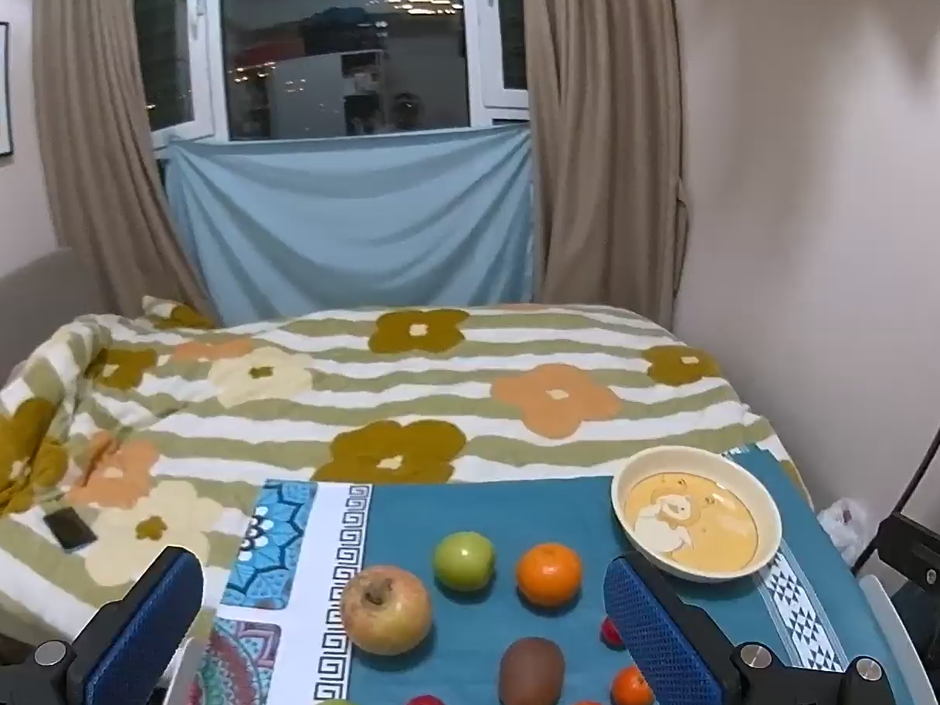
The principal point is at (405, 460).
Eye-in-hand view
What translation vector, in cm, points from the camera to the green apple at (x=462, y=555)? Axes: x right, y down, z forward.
(4.7, 11.6, 38.3)

